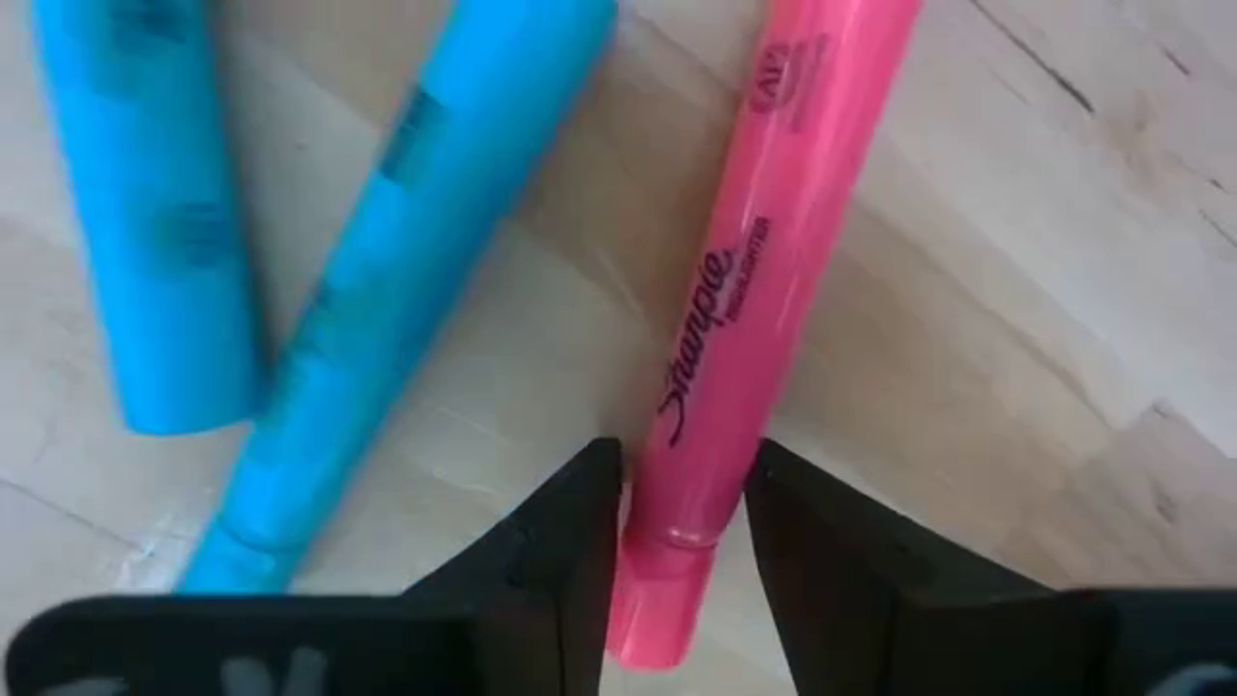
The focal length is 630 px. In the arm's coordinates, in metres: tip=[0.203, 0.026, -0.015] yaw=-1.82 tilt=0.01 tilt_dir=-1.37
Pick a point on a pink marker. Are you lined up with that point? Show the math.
Pink marker: pixel (745, 331)
Spot straight below the gripper: (682, 457)
Error right in the image ≈ 0.006 m
Error up in the image ≈ 0.028 m
Image right, in the arm's axes = (cos(yaw), sin(yaw)) = (cos(-1.82), sin(-1.82)) = (-0.247, -0.969)
Image up, in the arm's axes = (-sin(yaw), cos(yaw)) = (0.969, -0.247)
Move = error right · image right + error up · image up = 0.006 · (-0.247, -0.969) + 0.028 · (0.969, -0.247) = (0.026, -0.013) m
Goal = tip + move = (0.203, 0.026) + (0.026, -0.013) = (0.229, 0.013) m
Length of the move = √(0.026² + (-0.013)²) = 0.029 m
Lined up (within 0.02 m)? 0.029 ≥ 0.02, so no
